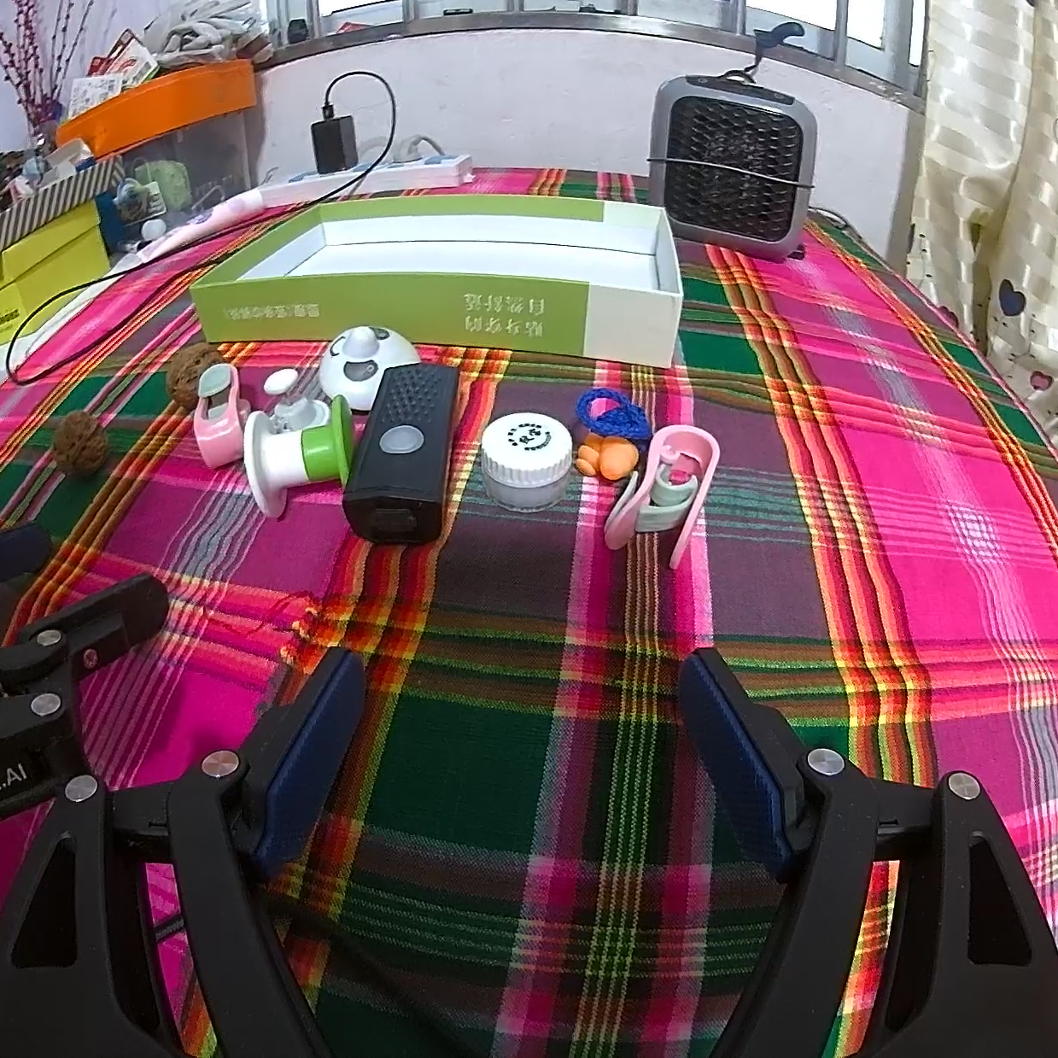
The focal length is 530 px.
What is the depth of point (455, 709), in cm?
11.7
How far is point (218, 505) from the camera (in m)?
0.161
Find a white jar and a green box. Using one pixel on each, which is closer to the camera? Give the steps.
White jar: pixel (526, 461), depth ≈ 14.6 cm
Green box: pixel (452, 312), depth ≈ 20.7 cm
Depths: 14.6 < 20.7
Answer: white jar
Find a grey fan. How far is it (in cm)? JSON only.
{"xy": [733, 166], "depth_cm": 27.4}
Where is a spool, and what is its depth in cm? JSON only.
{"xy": [294, 457], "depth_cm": 14.3}
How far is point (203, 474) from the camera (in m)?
0.172
